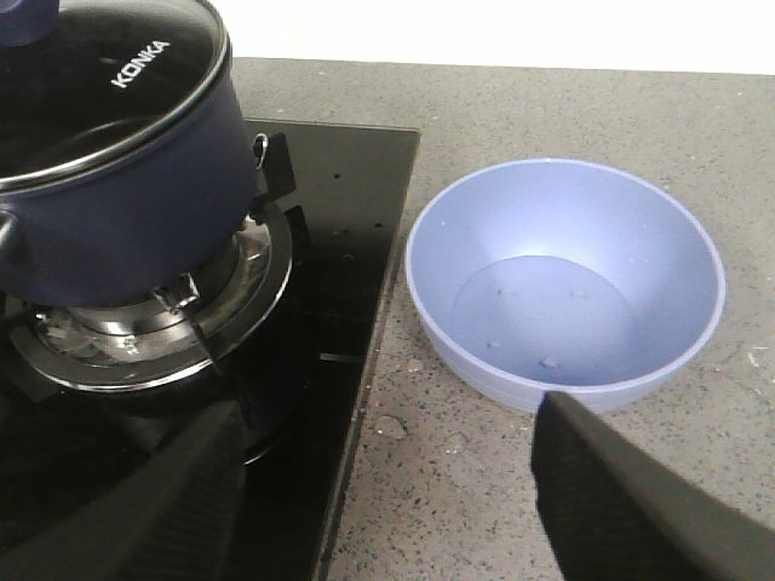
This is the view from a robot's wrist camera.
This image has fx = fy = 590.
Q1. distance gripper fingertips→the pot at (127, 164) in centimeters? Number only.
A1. 18.3

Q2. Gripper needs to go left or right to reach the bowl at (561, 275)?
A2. right

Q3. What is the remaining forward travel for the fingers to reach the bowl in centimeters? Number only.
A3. 24.0

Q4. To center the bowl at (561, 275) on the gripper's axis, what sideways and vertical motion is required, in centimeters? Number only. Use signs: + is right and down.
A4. 10.6, 5.5

